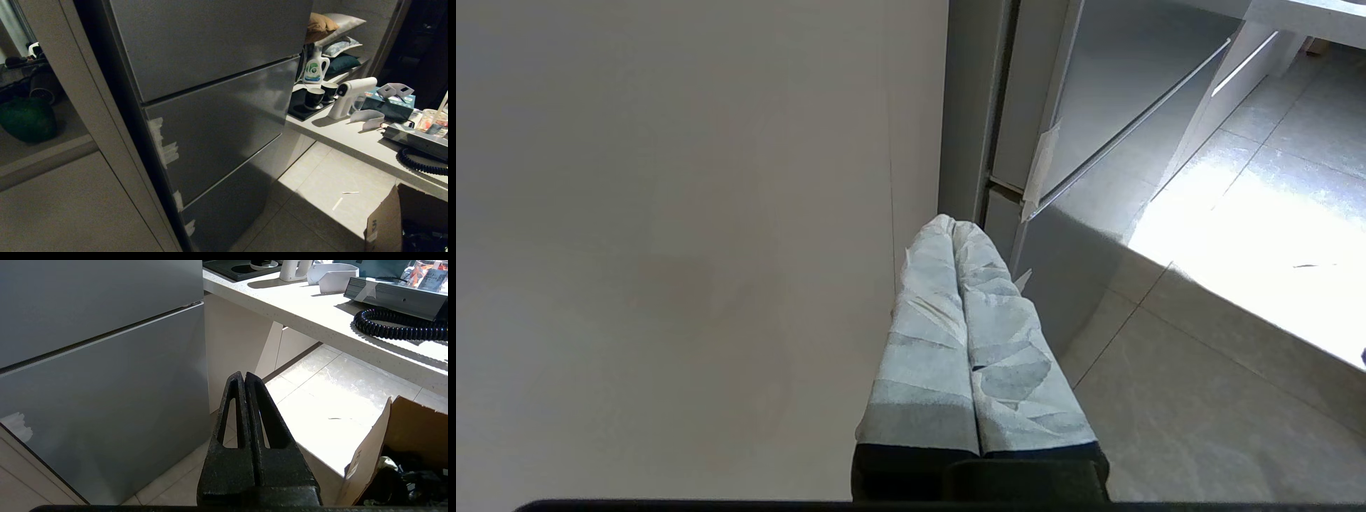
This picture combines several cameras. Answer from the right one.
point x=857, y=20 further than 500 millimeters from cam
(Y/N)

N

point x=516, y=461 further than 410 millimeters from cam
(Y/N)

N

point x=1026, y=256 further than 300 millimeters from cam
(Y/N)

Y

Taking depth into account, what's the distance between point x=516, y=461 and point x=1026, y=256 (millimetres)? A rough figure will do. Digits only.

455

